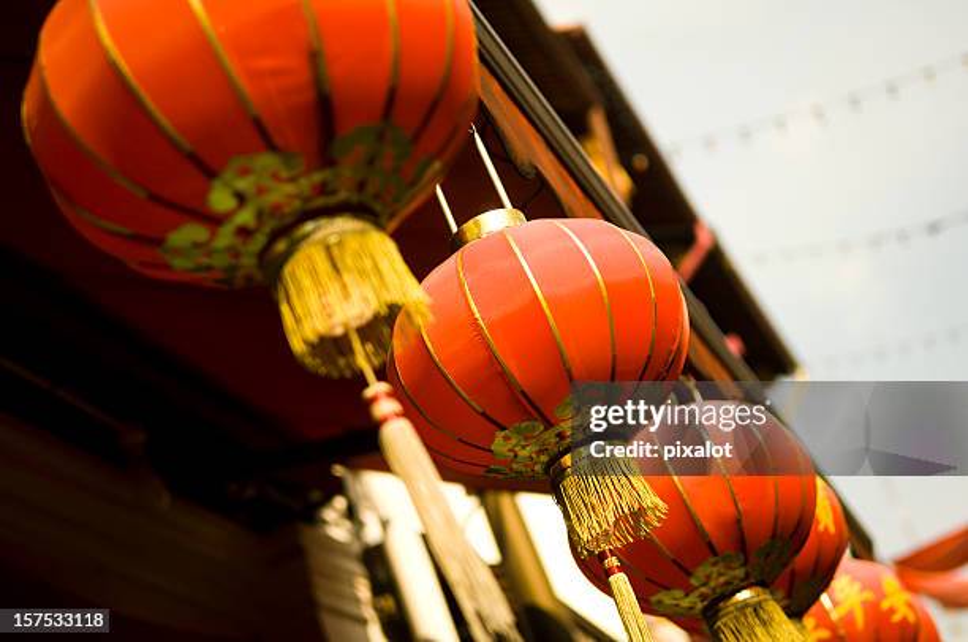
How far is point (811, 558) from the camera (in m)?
3.021
